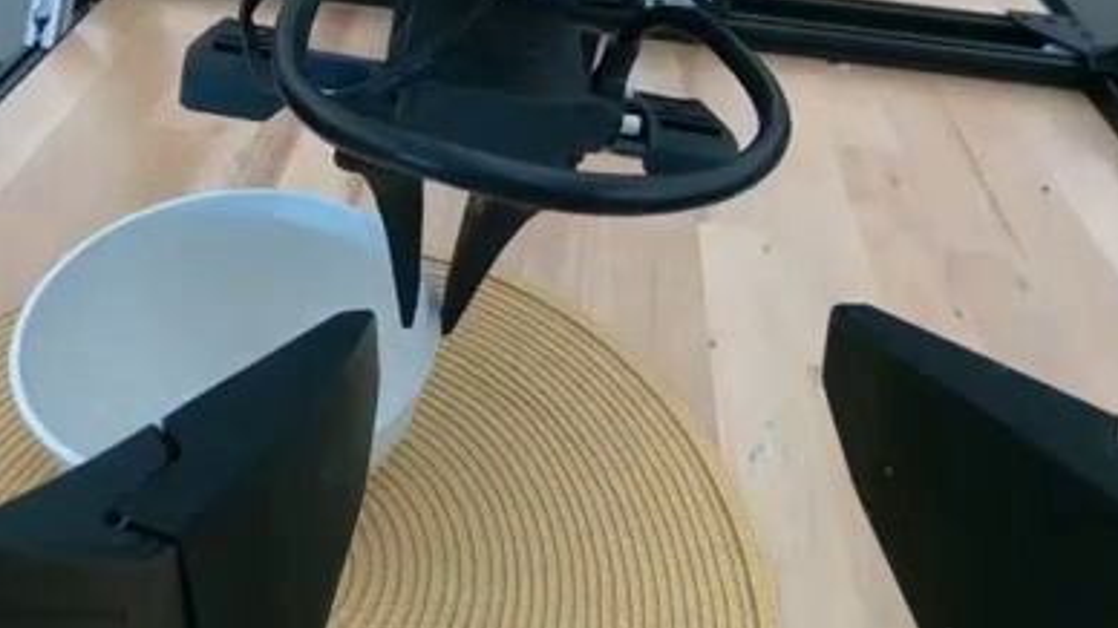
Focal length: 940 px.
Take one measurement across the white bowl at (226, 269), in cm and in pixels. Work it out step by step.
Real size ≈ 15.0 cm
Opposite edges: (18, 326), (439, 330)
Apparent size = √((439 - 18)² + (330 - 326)²) = 421 px
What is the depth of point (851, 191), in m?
0.553
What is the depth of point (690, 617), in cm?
33.5
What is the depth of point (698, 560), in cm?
35.5
